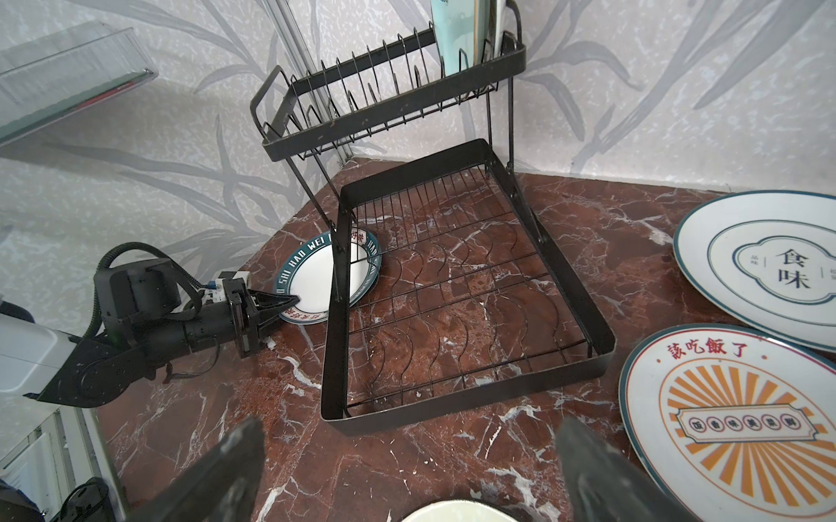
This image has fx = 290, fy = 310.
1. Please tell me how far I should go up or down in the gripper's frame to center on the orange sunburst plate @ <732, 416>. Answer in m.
0.137 m down.
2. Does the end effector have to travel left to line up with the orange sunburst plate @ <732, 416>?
no
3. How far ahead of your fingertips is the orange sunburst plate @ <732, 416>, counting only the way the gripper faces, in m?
About 0.112 m.
